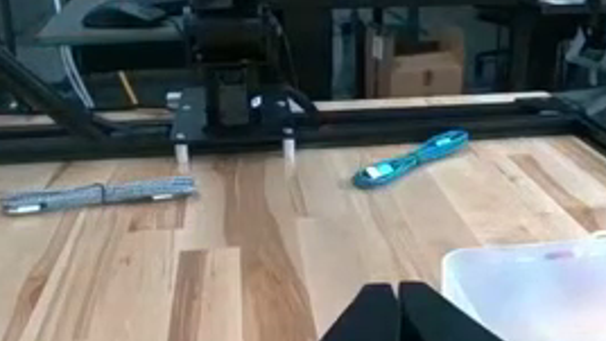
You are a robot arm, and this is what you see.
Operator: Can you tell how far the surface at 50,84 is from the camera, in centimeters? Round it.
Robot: It's roughly 73 cm from the lens.
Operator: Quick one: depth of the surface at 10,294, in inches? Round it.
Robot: It's 19 in away.
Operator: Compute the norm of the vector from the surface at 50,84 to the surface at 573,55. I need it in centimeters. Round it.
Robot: Close to 320 cm.
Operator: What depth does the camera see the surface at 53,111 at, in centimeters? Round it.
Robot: 73 cm or so.
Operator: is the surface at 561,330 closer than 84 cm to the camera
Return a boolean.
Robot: true
